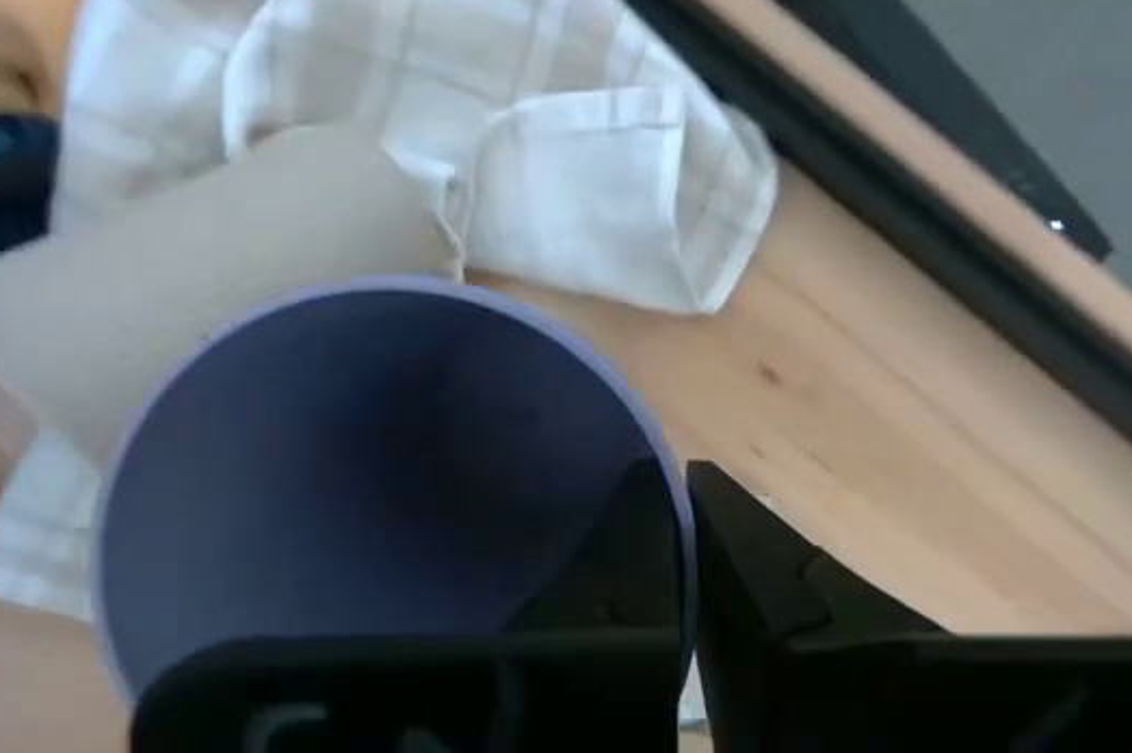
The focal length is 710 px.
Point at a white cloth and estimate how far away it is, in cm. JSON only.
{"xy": [600, 178], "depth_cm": 24.8}
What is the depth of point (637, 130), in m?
0.244
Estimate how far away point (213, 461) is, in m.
0.105
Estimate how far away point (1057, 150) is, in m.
1.055
